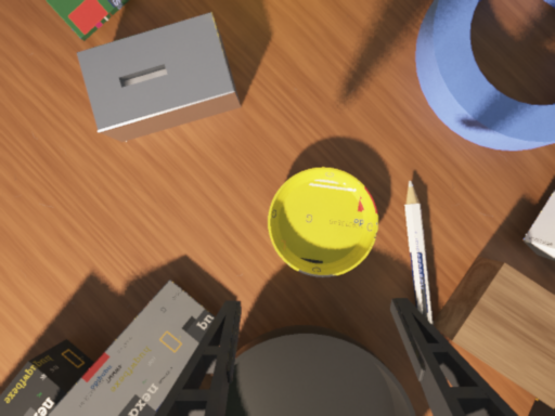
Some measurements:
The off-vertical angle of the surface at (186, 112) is 0 deg.
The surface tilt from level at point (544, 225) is 62 deg.
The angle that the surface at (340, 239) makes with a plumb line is 90 deg.
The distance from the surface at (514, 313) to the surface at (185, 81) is 21.1 centimeters.
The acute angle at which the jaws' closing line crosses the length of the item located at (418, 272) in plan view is 85 deg.
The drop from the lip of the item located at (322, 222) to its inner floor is 1.0 centimeters.
